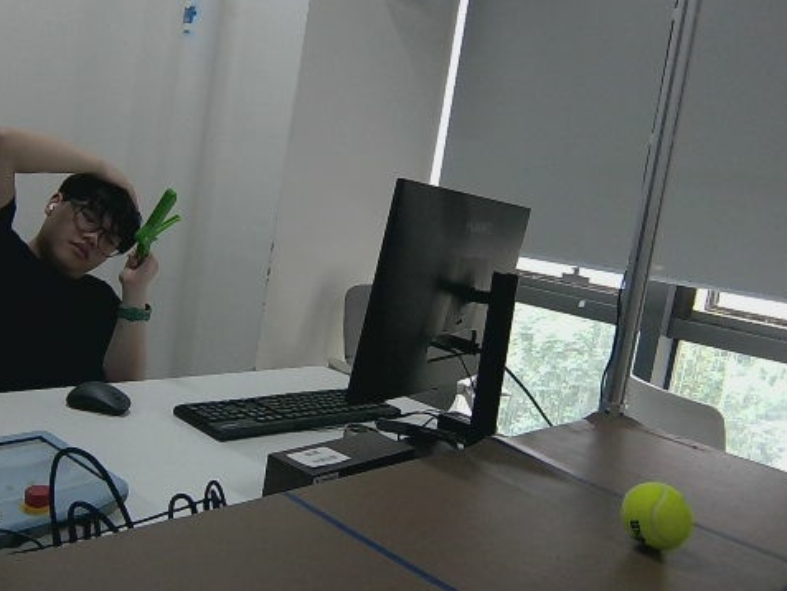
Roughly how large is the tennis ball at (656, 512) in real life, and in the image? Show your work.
Real size: about 6.5 cm
Edges: (656, 482), (656, 548)
Apparent size = 548 - 482 = 66 px
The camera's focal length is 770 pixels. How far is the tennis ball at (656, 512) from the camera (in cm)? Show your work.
Distance from the camera = focal length * real size / apparent size = 770 * 6.5 / 66 = 75.8 cm
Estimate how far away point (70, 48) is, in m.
2.503
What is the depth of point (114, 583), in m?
0.575
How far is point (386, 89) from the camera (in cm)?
271.9
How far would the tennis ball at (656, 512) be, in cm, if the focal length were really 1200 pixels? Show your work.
Distance from the camera = focal length * real size / apparent size = 1200 * 6.5 / 66 = 118.2 cm
